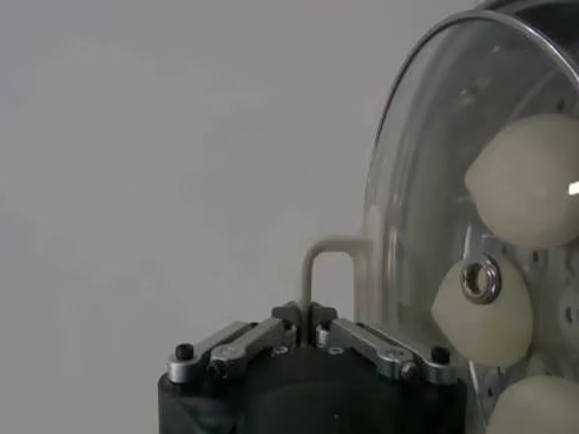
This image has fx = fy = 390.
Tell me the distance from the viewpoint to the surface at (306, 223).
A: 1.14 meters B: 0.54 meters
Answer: B
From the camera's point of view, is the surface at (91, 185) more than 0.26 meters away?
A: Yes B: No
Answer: A
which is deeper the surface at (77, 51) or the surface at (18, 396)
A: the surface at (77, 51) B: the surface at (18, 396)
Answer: A
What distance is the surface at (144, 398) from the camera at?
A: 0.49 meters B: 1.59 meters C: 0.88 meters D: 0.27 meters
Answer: A
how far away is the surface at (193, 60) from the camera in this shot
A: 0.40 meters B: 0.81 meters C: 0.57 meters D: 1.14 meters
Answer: C
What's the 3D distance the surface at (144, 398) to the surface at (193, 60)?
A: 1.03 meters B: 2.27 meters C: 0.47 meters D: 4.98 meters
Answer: C
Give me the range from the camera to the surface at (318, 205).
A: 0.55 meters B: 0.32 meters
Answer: A
